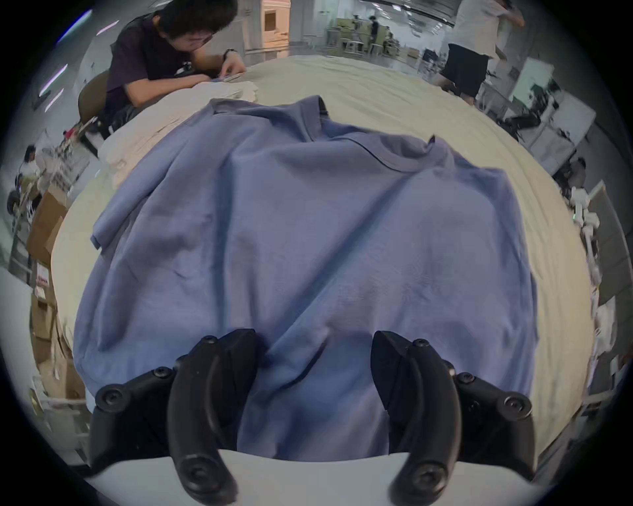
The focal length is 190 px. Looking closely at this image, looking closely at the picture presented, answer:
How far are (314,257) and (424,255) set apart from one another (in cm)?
10.4

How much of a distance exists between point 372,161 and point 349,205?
0.211 feet

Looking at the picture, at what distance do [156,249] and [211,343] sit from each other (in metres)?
0.110

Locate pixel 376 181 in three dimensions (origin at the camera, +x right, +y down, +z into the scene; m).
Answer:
(0.062, -0.076, 0.180)

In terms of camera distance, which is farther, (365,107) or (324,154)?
(365,107)

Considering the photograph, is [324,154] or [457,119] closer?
[324,154]

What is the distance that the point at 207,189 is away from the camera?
15.7cm

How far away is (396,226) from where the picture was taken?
159mm

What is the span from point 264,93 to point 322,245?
283 mm

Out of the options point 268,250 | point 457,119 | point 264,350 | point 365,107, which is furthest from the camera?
point 457,119

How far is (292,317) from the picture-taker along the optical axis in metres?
0.129

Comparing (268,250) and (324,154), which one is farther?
(324,154)

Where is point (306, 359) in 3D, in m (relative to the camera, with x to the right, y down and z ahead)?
(-0.007, 0.073, 0.116)

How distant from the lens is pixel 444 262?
15.7 centimetres

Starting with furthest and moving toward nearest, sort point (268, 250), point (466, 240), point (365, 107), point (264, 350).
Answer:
point (365, 107) > point (466, 240) > point (268, 250) > point (264, 350)

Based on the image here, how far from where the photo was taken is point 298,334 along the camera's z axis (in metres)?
0.120

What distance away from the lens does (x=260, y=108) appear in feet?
0.633

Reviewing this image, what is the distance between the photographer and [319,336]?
0.121m

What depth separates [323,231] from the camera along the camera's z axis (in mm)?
155

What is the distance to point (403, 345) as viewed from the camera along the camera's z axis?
0.086 meters

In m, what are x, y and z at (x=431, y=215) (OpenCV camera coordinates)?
(0.119, -0.039, 0.170)

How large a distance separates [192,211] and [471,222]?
1.008 feet

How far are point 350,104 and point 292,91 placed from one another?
0.103 m
